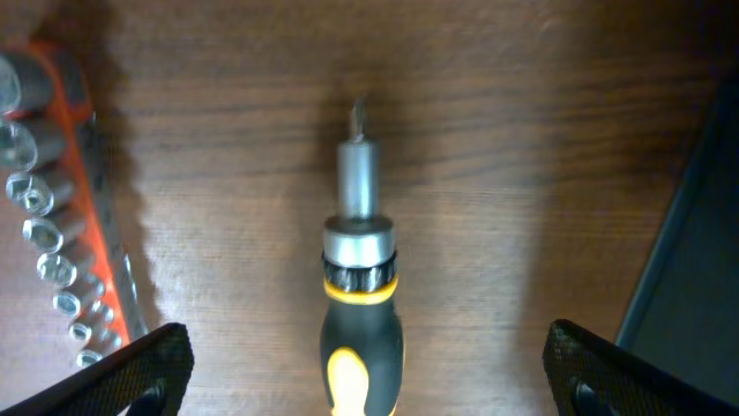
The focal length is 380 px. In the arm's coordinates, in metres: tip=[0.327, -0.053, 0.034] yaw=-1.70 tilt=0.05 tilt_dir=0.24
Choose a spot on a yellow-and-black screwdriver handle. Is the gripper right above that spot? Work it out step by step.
Yellow-and-black screwdriver handle: pixel (363, 348)
Where the gripper would land: (369, 293)
Gap right in the image ~ -0.002 m
Gap up in the image ~ -0.019 m
Image right, in the arm's axes = (cos(yaw), sin(yaw)) = (cos(-1.70), sin(-1.70)) = (-0.129, -0.992)
Image up, in the arm's axes = (-sin(yaw), cos(yaw)) = (0.992, -0.129)
Move = gap right * image right + gap up * image up = -0.002 * (-0.129, -0.992) + (-0.019) * (0.992, -0.129) = (-0.019, 0.004) m
Goal = tip + move = (0.327, -0.053) + (-0.019, 0.004) = (0.308, -0.049) m
Distance to move = sqrt((-0.019)**2 + 0.004**2) = 0.019 m
Lined up (within 0.02 m)? 0.019 < 0.02, so yes
